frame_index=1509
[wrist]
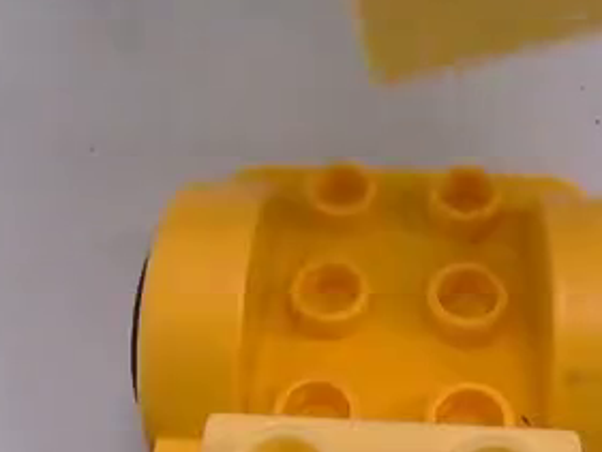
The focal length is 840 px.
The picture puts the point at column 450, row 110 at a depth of 153 mm.
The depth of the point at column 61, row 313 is 129 mm.
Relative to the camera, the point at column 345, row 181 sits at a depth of 109 mm.
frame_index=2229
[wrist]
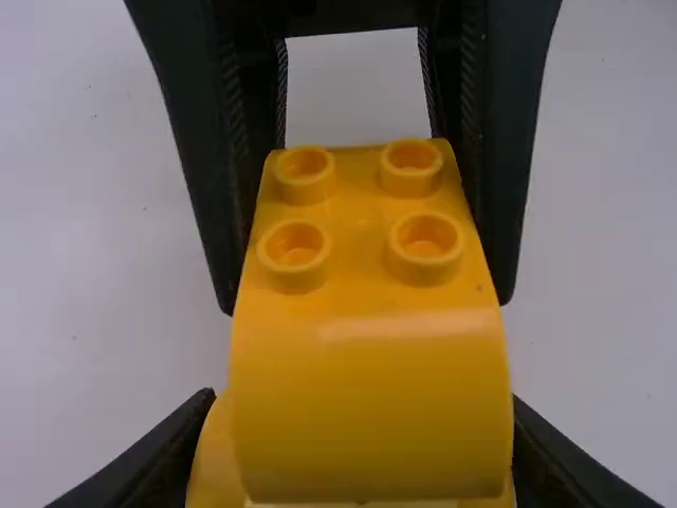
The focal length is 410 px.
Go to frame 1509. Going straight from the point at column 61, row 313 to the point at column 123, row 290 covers 10 mm.
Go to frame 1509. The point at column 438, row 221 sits 103 mm from the camera.
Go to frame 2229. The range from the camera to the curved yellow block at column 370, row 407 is 47 mm.
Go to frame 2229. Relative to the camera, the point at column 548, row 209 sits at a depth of 148 mm.
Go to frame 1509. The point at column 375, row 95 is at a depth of 157 mm.
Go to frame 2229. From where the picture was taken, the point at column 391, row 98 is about 190 mm away.
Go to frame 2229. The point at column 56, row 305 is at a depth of 129 mm.
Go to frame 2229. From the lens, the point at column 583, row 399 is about 109 mm away.
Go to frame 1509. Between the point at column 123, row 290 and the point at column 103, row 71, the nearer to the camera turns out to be the point at column 123, row 290.
